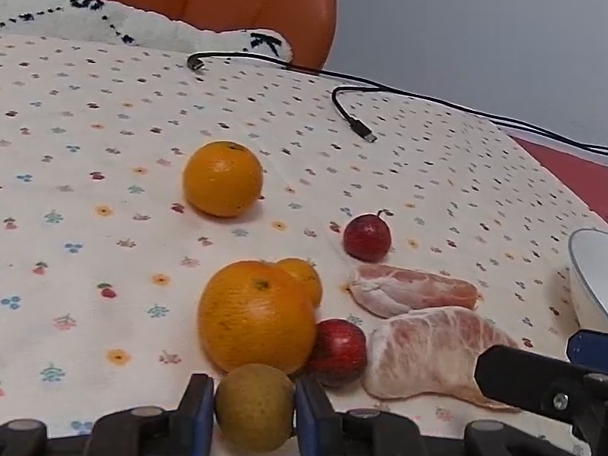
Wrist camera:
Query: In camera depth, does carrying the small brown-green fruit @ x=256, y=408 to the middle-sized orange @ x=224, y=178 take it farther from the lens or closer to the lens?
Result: farther
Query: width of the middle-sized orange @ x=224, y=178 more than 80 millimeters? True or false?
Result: false
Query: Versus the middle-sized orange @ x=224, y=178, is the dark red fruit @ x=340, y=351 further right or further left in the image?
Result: right
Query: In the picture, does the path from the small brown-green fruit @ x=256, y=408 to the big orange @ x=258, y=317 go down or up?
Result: up
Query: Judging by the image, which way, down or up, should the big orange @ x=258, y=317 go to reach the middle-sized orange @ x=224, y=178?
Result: up
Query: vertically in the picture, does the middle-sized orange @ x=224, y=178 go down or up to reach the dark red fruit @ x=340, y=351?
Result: down
